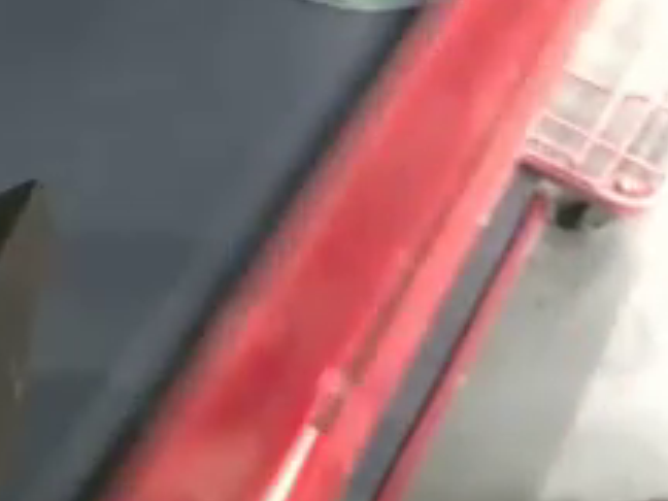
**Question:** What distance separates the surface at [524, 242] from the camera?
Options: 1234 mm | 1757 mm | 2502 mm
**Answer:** 1234 mm

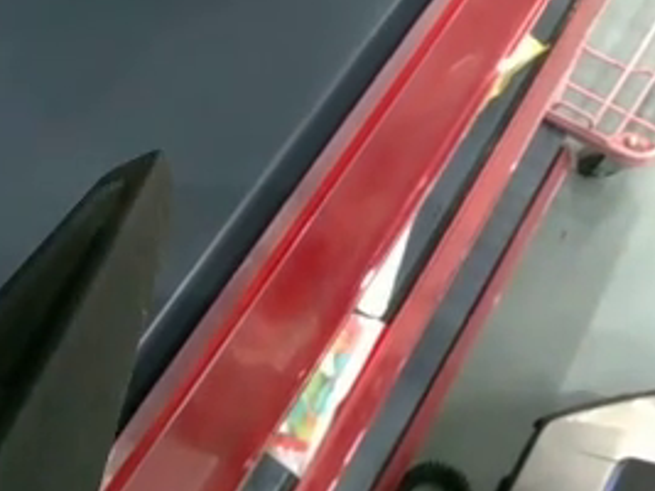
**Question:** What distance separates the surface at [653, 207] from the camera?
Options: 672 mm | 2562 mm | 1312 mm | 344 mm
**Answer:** 1312 mm

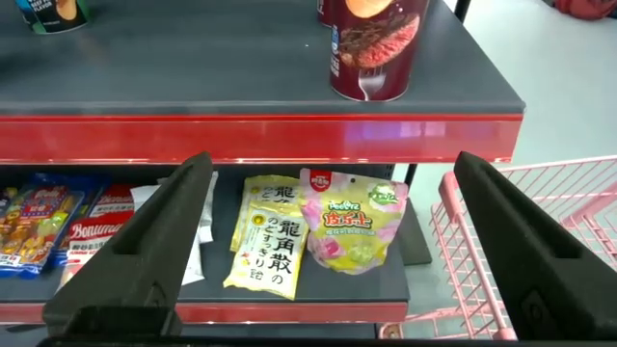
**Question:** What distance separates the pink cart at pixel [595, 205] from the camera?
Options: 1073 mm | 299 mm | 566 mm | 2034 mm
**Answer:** 566 mm

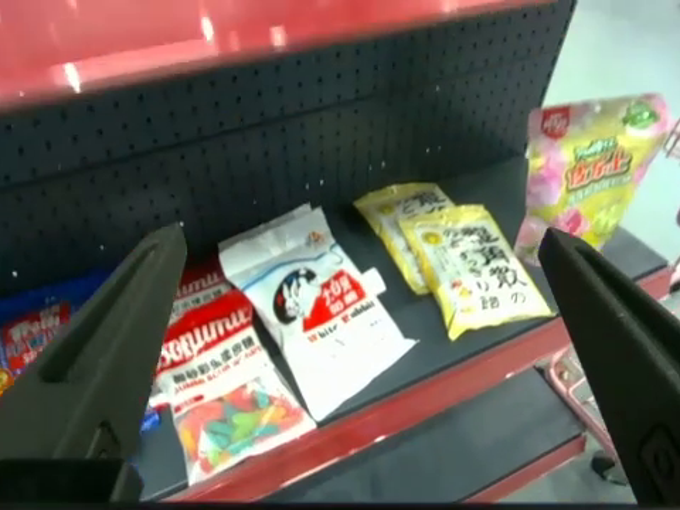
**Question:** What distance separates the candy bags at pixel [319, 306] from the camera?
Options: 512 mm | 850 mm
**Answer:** 512 mm

